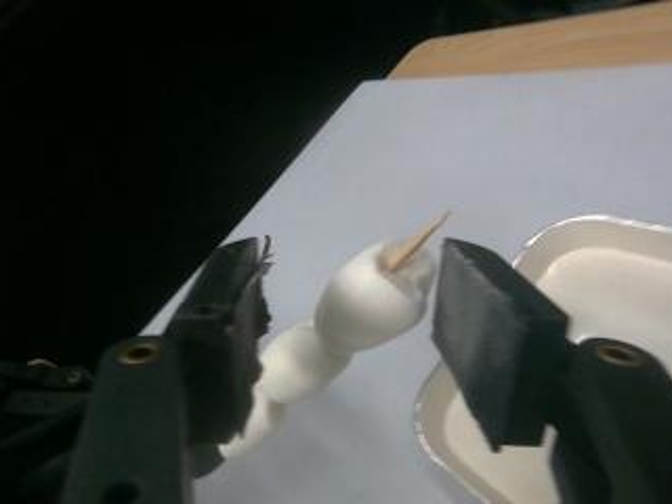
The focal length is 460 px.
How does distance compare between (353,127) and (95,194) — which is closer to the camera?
(353,127)

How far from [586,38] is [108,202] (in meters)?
0.845

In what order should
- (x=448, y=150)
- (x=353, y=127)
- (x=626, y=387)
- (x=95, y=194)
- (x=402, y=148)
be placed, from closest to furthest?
(x=626, y=387) → (x=448, y=150) → (x=402, y=148) → (x=353, y=127) → (x=95, y=194)

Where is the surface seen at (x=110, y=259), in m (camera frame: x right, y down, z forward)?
(-0.482, 0.015, 0.939)

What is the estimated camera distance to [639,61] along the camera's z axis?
0.348m

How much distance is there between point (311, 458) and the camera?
0.271 m

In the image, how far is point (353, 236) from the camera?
0.381 metres

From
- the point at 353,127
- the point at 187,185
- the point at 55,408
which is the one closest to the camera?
the point at 55,408

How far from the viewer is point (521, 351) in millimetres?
74

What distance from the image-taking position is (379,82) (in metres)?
0.531

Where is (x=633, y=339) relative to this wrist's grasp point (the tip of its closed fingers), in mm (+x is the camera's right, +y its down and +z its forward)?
(134, 33, 103)

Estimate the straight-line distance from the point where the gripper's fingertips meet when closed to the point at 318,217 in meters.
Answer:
0.321

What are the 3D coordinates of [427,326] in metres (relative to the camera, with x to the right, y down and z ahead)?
(0.056, 0.046, 0.286)

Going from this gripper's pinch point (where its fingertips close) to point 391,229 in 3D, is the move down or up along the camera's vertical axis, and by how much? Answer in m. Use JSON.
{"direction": "up", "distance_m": 0.024}

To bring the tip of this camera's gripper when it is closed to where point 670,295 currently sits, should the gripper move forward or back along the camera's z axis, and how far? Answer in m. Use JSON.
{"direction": "forward", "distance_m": 0.106}

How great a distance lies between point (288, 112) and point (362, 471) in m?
0.877

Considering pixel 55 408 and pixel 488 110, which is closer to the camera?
pixel 55 408

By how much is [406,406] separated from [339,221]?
18.9cm

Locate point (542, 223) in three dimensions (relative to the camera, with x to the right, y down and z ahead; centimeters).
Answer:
(12.4, -1.7, 28.4)

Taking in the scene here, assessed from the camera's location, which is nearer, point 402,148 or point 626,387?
point 626,387

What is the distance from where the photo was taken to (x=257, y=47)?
93.0 cm

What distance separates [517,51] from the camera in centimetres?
44.3

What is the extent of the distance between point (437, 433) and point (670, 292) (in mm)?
126

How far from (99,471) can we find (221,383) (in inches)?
1.14

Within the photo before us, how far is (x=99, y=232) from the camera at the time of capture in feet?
2.986

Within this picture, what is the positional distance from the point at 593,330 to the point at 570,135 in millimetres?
150

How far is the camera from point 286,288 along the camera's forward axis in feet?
1.276
